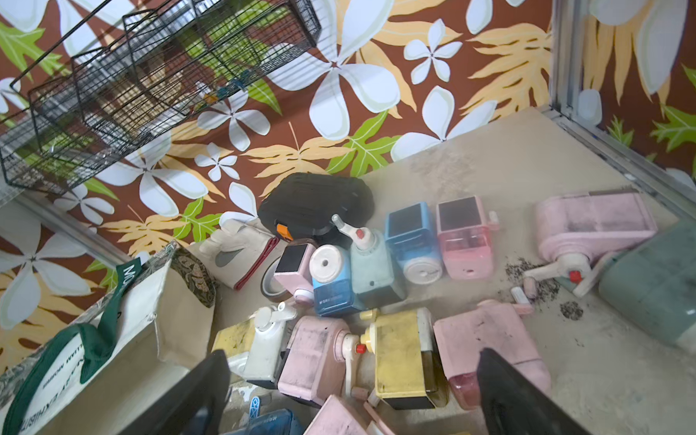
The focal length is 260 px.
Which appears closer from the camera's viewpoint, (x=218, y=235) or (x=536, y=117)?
(x=536, y=117)

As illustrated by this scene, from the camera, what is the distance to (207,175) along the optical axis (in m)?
0.629

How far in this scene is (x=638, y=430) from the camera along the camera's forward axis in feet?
0.639

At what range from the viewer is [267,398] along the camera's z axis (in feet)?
1.088

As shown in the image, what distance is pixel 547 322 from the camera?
0.262m

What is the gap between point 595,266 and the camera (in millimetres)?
249

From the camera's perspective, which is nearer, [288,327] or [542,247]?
[542,247]

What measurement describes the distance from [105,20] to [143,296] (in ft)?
1.402

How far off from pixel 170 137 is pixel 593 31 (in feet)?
2.608

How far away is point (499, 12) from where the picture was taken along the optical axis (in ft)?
1.398

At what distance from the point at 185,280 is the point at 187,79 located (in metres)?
0.344

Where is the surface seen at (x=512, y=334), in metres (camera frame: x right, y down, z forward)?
(0.141, 0.094, 0.222)

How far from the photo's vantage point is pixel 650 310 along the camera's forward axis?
7.93 inches

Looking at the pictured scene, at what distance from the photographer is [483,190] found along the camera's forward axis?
0.409m

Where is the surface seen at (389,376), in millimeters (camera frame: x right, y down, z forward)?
(40, 143, 252)

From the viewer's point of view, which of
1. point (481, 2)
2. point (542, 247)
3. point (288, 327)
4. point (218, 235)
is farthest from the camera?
point (218, 235)

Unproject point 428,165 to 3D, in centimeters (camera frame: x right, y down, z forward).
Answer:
(16.2, -9.7, 51.5)

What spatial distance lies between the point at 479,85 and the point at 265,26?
0.400m

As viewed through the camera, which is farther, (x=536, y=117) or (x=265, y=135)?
(x=265, y=135)

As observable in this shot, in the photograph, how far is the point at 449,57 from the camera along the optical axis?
18.37 inches

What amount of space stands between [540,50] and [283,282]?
576mm

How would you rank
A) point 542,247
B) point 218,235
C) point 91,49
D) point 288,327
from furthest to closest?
point 218,235, point 91,49, point 288,327, point 542,247

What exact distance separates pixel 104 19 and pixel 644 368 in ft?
2.638
